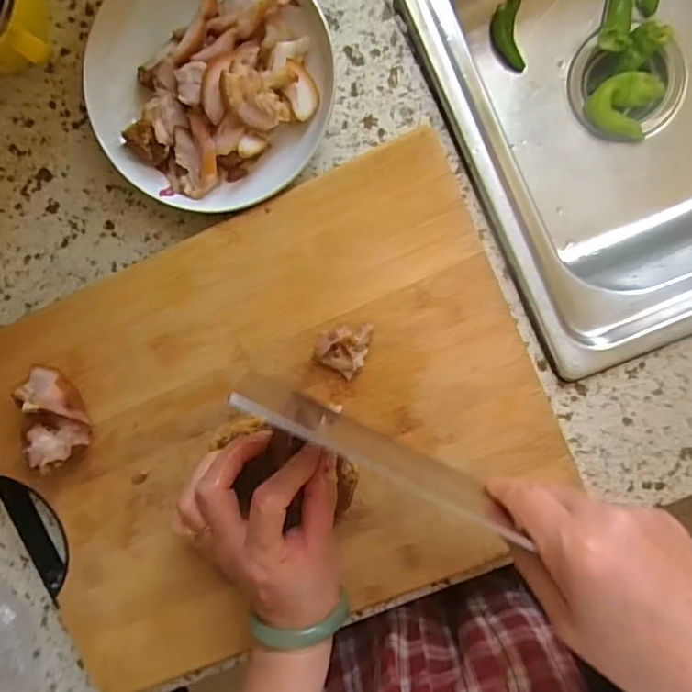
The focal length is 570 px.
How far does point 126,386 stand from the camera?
0.412 meters

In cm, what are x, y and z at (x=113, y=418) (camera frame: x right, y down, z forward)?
(-16.9, 5.2, 41.5)

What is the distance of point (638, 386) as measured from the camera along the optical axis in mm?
406

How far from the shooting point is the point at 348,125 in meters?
0.400

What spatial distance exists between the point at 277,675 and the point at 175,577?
11.8 centimetres

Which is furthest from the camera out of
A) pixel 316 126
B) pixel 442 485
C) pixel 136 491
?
pixel 136 491

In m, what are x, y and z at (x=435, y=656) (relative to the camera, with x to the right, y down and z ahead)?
(0.065, 0.224, 0.414)

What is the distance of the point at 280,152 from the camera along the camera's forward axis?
39.3 centimetres

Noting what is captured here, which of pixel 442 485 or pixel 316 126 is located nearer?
pixel 442 485

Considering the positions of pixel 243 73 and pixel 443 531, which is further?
pixel 443 531

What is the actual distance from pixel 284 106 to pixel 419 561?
0.326m

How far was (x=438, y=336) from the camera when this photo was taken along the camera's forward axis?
1.277 feet

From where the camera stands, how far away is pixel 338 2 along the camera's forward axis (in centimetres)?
39.1

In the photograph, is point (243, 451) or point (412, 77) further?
point (412, 77)

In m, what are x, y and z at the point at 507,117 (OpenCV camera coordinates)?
(0.166, -0.234, 0.589)

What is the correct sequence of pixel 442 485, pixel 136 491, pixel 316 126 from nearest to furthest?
pixel 442 485
pixel 316 126
pixel 136 491

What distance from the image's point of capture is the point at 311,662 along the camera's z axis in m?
0.357

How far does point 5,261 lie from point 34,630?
297mm

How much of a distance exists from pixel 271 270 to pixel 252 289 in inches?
0.72

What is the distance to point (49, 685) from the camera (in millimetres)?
475

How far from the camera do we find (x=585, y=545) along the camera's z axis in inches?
9.94

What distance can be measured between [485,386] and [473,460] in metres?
0.052

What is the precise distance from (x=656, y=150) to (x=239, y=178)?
1.446 feet
